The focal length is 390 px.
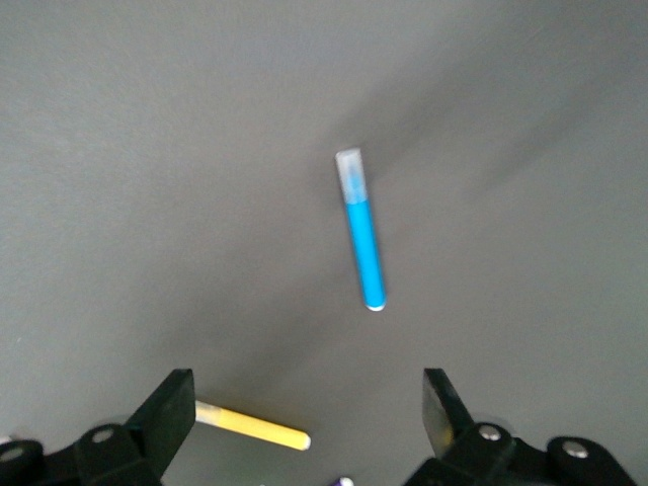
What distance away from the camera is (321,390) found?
374 millimetres

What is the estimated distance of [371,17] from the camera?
0.23m

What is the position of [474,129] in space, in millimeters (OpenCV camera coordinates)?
(102, -80, 269)

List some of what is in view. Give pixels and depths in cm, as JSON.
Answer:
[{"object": "marker", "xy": [361, 238], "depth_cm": 29.1}]

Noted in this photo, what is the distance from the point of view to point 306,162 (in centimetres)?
26.5

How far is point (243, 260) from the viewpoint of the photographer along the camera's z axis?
29.4 cm

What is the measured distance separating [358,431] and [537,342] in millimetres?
202

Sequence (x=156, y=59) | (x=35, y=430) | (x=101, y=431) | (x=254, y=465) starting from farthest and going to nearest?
(x=254, y=465)
(x=35, y=430)
(x=156, y=59)
(x=101, y=431)

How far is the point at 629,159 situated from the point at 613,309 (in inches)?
6.12

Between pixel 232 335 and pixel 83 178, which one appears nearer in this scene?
pixel 83 178

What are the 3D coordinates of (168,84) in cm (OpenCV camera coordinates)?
(-9.4, -9.5, 23.1)

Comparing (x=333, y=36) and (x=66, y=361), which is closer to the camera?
(x=333, y=36)

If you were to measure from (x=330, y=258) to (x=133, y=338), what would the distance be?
173 millimetres

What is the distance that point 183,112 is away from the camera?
23.9 cm

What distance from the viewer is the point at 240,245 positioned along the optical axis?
0.944 ft

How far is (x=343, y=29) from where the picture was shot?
22.9 cm

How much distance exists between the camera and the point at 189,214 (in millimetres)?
271

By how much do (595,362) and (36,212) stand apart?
52.1 centimetres
